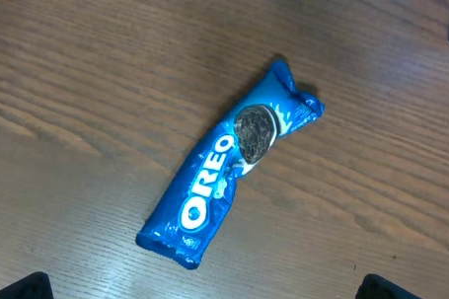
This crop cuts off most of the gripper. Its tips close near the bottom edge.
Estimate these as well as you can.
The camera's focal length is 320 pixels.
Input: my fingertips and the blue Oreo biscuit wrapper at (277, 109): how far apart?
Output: 198 mm
